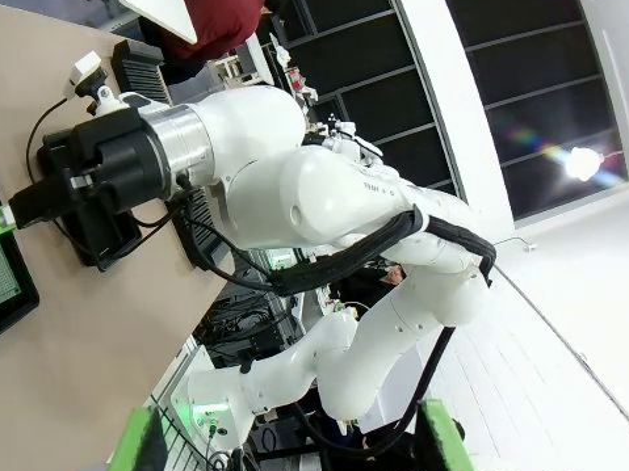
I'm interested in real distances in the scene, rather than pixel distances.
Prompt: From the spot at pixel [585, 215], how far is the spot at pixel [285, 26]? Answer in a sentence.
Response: My estimate is 13.4 feet.

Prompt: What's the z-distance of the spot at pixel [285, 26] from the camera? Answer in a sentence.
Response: It's about 17.0 feet away.

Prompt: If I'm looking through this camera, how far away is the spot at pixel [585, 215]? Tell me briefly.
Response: Looks like 16.1 feet.

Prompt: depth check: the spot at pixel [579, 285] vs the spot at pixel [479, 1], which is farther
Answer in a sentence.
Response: The spot at pixel [479, 1], it's more distant.

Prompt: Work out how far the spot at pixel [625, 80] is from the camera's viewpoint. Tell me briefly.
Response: About 14.2 feet.

